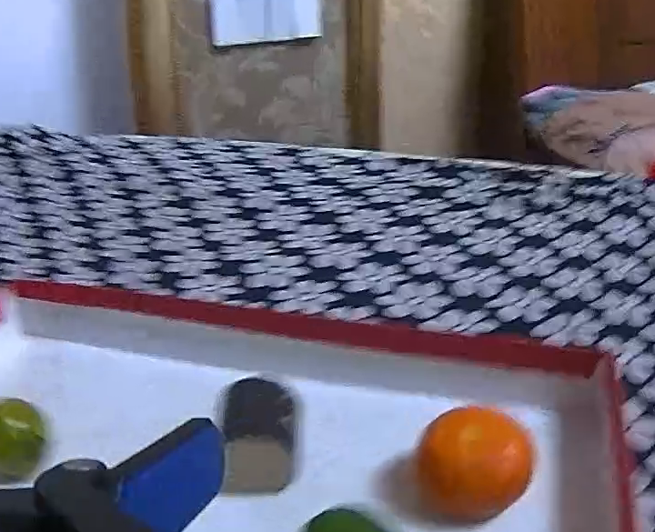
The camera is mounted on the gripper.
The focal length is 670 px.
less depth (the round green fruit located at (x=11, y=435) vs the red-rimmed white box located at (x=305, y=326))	The round green fruit
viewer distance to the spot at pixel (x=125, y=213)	535 mm
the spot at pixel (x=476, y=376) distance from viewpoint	290 mm
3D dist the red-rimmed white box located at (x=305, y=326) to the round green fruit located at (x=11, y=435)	141 mm
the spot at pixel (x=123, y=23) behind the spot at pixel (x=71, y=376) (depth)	621 mm
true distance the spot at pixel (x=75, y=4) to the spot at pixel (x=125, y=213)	627 mm
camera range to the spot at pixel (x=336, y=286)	411 mm
